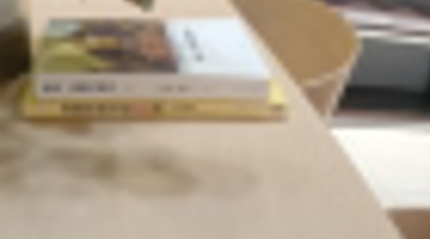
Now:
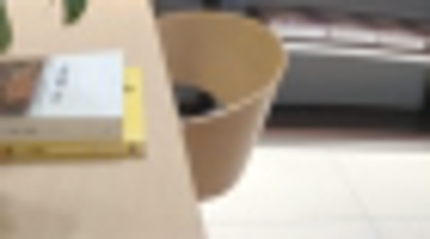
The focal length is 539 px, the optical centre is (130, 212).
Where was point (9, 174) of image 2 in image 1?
[163, 131]
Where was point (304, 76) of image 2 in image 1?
hidden
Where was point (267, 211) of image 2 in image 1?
hidden
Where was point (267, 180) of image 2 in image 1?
hidden
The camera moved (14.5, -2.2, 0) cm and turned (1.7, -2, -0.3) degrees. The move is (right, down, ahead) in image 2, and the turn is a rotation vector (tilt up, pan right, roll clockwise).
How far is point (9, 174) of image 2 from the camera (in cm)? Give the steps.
In image 1: (163, 131)
Lens distortion: small
Without the rotation = (163, 131) rotated by (-1.7, 2, 0.3) degrees = (182, 147)
Shift in x = 182 - 9 = 173 px
Pixels from centre = 182 - 130 = 52 px
Depth = (focal length * move right - pixels from centre * move ahead) / shift = (539 * 14.5 - 52 * 0) / 173 = (7815.5 - 0) / 173 = 7815.5 / 173 = 45.2 cm
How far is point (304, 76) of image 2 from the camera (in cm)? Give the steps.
In image 1: hidden, so can't triangulate
Depth ≈ 216.8 cm
